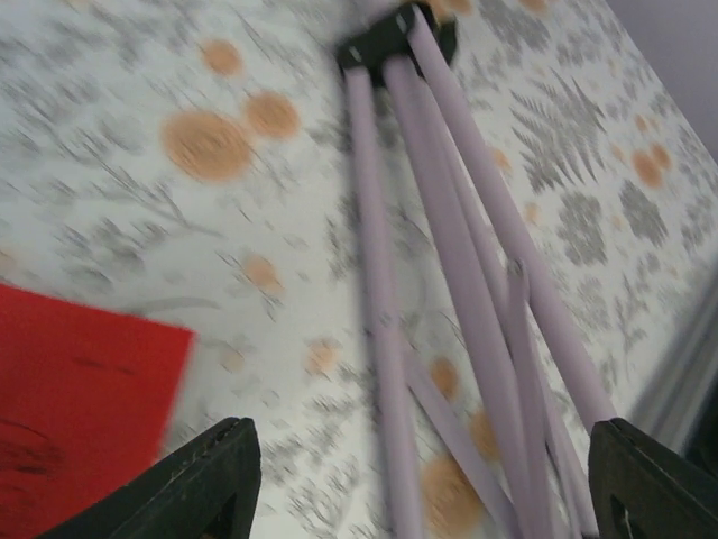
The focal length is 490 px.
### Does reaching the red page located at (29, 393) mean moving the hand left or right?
left

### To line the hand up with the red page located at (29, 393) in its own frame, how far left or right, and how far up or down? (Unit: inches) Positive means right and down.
(-5.2, +1.3)

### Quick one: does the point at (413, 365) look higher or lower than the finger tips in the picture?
higher

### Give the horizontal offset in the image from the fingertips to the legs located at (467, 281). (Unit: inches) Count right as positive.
+0.8

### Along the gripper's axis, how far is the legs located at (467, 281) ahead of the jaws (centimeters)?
13.1

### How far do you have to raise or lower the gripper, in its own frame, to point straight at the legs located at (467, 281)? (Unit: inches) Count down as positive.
+1.2

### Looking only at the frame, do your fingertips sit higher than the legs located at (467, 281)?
no

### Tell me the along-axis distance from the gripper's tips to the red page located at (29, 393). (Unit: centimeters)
5.3

